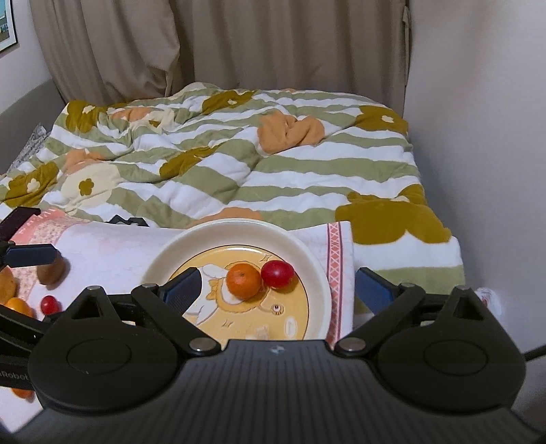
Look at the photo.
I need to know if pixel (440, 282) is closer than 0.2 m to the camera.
No
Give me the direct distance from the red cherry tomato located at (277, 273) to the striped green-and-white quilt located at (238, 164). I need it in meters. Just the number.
0.495
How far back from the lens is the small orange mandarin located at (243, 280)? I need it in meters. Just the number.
0.240
